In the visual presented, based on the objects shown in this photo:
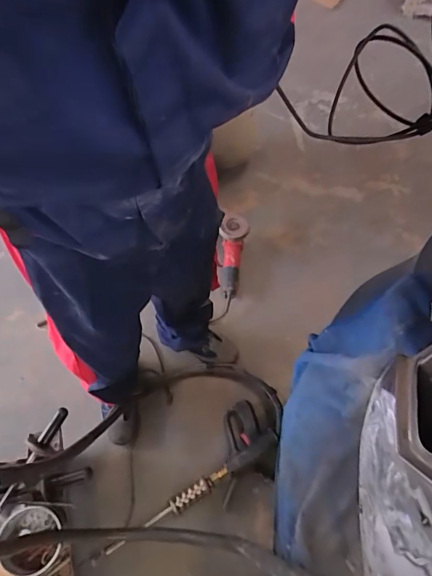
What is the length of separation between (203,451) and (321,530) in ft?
2.222

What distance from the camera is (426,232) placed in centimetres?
158.1

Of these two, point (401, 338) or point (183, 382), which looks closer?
point (401, 338)

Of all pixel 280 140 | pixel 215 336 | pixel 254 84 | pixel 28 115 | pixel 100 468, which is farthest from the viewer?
pixel 280 140

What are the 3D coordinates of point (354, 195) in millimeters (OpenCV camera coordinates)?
(554, -369, 1637)

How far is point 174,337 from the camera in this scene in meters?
1.200

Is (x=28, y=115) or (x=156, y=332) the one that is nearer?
(x=28, y=115)

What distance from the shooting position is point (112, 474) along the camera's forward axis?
1141mm

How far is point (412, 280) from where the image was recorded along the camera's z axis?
0.532m

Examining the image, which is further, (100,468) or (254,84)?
(100,468)

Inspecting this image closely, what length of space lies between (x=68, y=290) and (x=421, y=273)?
47.8 centimetres

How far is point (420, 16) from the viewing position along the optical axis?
7.059ft

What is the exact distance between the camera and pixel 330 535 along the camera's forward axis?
508mm

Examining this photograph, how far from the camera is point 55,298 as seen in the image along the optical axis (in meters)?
0.591

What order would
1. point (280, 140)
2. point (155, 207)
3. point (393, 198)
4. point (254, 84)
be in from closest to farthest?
1. point (254, 84)
2. point (155, 207)
3. point (393, 198)
4. point (280, 140)

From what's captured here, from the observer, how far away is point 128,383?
42.80 inches

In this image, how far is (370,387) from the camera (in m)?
0.539

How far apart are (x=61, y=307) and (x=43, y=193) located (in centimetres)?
32.5

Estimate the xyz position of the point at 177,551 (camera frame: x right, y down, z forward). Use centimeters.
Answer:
(-10.0, 69.3, 107.5)

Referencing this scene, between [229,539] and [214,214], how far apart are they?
551 mm

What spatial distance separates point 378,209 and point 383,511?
1.338 meters

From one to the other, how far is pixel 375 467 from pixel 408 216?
1360 mm

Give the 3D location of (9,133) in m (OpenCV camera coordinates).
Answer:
(-0.112, -0.083, 0.221)
